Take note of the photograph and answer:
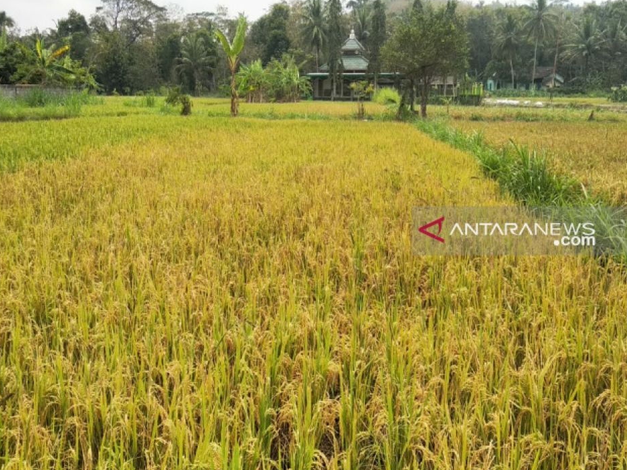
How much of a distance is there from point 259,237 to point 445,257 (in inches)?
45.1

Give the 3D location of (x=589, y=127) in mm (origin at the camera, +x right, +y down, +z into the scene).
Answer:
(7907, -3103, 15102)

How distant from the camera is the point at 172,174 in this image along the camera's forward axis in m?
5.28

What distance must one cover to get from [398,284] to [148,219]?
5.80 feet

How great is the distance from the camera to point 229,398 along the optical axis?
144cm

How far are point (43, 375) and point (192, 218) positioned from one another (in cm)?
214

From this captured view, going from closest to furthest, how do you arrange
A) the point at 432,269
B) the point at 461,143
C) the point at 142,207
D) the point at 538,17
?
the point at 432,269 → the point at 142,207 → the point at 461,143 → the point at 538,17

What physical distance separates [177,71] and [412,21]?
30.8 meters

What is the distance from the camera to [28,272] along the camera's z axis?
244cm

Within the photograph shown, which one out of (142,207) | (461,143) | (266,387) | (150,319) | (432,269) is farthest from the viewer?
(461,143)

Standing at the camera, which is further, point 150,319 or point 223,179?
point 223,179

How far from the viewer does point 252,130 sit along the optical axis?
37.1ft

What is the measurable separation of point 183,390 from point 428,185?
3.58 m

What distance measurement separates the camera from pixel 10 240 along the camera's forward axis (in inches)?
112

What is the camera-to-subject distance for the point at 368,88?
22.1 m

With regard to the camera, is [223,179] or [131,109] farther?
[131,109]

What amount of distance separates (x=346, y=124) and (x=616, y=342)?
1306 cm

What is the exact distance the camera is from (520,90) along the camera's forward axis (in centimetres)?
5114

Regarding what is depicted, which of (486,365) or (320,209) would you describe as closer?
(486,365)

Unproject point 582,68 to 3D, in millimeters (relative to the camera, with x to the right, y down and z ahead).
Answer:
(25585, -15883, 50008)

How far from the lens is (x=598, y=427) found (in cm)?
149

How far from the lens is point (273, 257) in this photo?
2689mm

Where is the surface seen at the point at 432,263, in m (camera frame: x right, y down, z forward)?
(0.62, 0.15, 2.73)
